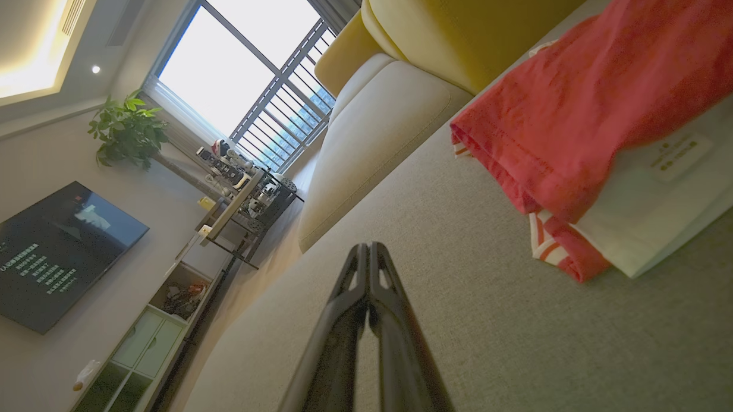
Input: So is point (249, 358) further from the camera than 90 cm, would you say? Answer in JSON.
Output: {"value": false}
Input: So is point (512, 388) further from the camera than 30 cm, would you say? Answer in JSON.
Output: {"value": false}
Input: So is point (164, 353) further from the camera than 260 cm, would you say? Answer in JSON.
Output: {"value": false}
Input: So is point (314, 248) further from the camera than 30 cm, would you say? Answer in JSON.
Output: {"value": true}
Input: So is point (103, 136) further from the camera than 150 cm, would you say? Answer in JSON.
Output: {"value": true}
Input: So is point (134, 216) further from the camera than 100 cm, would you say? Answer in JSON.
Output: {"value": true}
